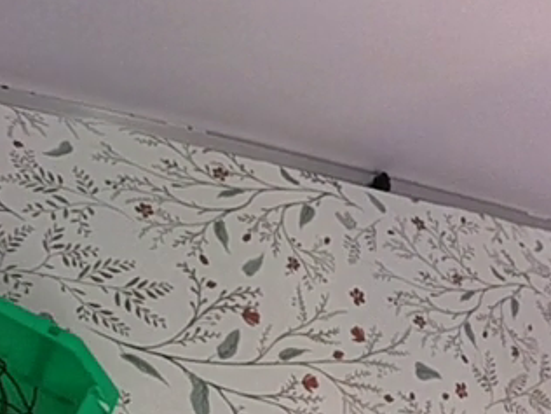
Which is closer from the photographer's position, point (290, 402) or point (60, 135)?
point (290, 402)

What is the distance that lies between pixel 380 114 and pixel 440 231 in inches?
6.12

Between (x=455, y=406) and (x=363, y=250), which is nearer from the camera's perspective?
(x=455, y=406)

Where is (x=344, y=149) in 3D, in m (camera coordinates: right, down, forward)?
(0.076, -0.063, 0.653)

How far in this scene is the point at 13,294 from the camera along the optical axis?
0.403 meters

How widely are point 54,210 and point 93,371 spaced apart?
6.48 inches

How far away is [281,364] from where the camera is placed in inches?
18.80

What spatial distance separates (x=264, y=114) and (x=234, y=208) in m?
0.110

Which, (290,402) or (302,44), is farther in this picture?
(302,44)

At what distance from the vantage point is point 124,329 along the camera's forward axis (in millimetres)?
431

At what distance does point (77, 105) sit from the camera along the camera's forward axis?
53.5cm

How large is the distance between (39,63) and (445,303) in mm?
469

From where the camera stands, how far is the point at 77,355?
1.086ft

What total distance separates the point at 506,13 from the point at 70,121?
16.54 inches

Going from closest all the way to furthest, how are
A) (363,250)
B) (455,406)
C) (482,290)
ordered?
(455,406), (363,250), (482,290)

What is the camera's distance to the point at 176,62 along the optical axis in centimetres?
52.7

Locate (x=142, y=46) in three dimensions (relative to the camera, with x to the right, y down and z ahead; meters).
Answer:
(-0.118, -0.143, 0.506)

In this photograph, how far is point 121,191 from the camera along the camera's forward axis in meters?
0.499

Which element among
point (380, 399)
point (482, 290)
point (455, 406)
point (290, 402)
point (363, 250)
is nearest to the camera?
point (290, 402)

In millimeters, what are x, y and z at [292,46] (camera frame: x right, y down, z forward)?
(16, -145, 527)

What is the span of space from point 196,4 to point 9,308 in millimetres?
294

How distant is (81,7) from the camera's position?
46.4 cm

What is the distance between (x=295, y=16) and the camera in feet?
1.644
